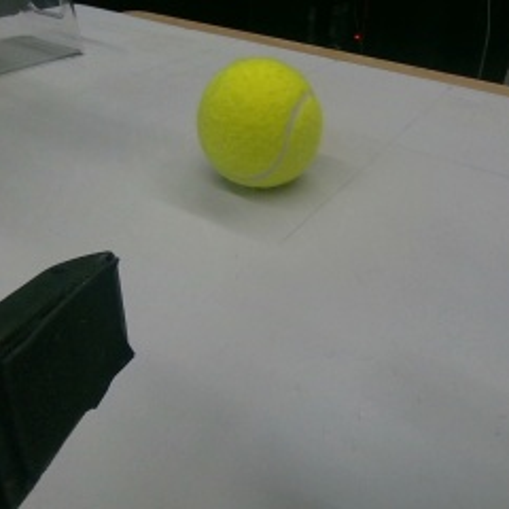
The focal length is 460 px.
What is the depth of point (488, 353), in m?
0.172
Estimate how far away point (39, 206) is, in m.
0.233
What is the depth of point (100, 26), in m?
0.514
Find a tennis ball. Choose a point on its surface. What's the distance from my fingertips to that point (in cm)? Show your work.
Where the fingertips would meet: at (347, 289), depth: about 11.2 cm
Tennis ball: at (259, 121), depth: about 21.4 cm
Ahead = object depth - fingertip depth = 21.4 - 11.2 = 10.2 cm
Right of the fingertips: about -3.2 cm
Down from the fingertips: about -7.0 cm
Total distance = sqrt(ahead^2 + right^2 + down^2) = sqrt(10.2^2 + (-3.2)^2 + (-7.0)^2) = 12.8 cm
